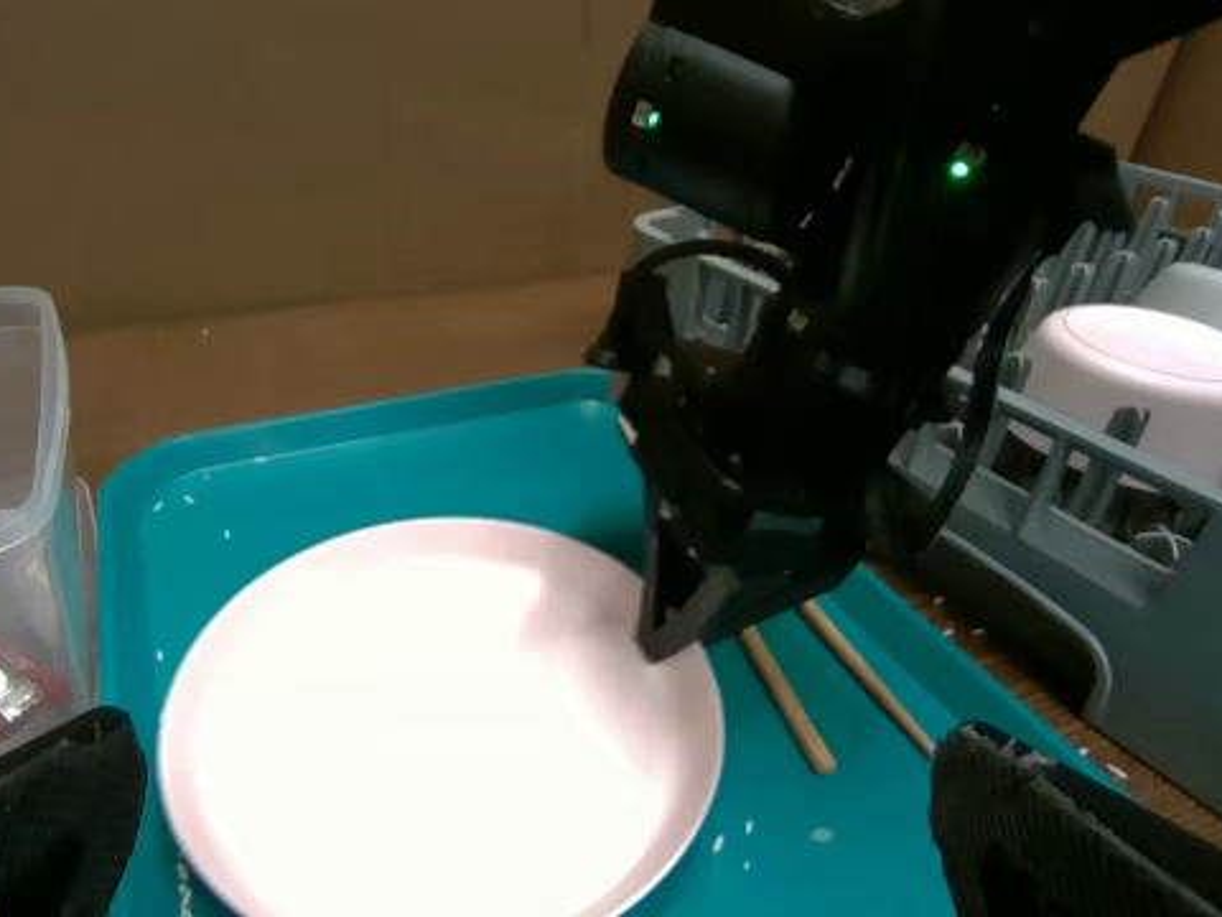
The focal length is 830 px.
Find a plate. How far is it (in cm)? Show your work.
Pixel: (441, 760)
Opposite edges: (161, 718), (721, 718)
Span in the image = 721 - 161 = 560 px
Physical span ≈ 18.5 cm
Distance = focal length · physical span / span in the image = 830 · 18.5 / 560 = 27.4 cm
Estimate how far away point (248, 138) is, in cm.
53.0
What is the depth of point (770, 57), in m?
0.22
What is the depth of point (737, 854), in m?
0.26
